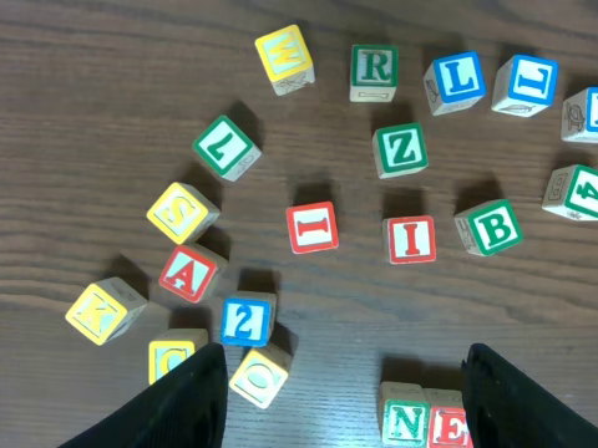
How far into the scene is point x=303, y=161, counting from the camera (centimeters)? Maybe 29.3 cm.
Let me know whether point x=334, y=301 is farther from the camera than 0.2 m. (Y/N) Y.
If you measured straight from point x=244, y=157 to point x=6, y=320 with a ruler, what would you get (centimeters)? Close to 21.2 cm.
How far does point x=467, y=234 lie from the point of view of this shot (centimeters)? It's about 26.4 cm away.
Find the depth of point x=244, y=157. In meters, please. It's about 0.268 m away.
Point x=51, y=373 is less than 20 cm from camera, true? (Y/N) N.
